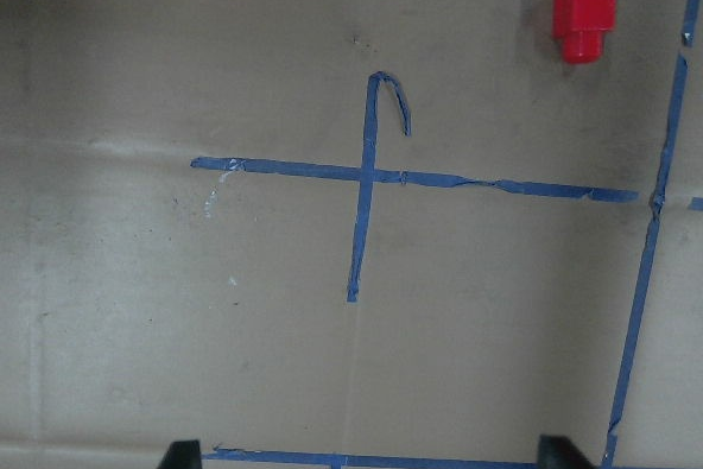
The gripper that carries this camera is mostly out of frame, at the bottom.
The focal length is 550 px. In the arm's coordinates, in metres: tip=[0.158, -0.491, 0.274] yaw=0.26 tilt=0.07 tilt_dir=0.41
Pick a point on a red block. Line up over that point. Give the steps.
Red block: at (583, 11)
Going straight down, the gripper lands at: (318, 289)
Gap right in the image ≈ 0.186 m
Gap up in the image ≈ 0.199 m
Image right, in the arm's axes = (cos(yaw), sin(yaw)) = (cos(0.26), sin(0.26)) = (0.966, 0.257)
Image up, in the arm's axes = (-sin(yaw), cos(yaw)) = (-0.257, 0.966)
Move = gap right × image right + gap up × image up = 0.186 × (0.966, 0.257) + 0.199 × (-0.257, 0.966) = (0.129, 0.240) m
New position = tip + move = (0.158, -0.491) + (0.129, 0.240) = (0.287, -0.251) m
Distance to move = √(0.129² + 0.240²) = 0.272 m
Lined up to begin with (within 0.02 m)? 0.272 ≥ 0.02, so no
